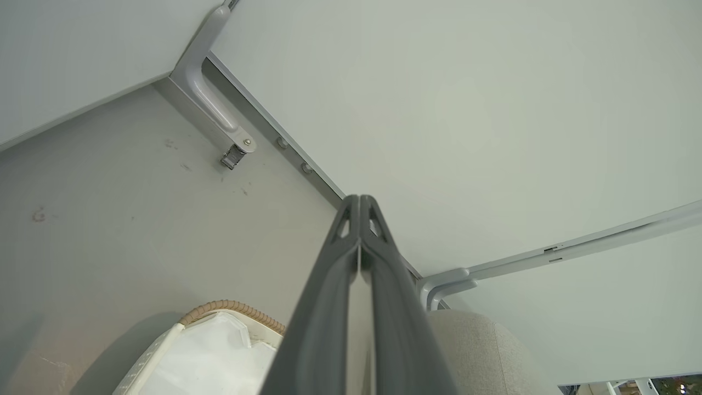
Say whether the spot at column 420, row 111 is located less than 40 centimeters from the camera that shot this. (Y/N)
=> N
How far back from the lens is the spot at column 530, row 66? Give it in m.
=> 0.482 meters
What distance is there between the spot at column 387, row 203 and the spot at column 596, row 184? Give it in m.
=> 0.497 meters
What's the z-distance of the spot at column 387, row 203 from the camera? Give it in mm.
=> 761 millimeters
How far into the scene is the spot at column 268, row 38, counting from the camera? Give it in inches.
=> 21.5 inches
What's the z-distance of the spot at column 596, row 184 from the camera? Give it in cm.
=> 60.0 centimeters
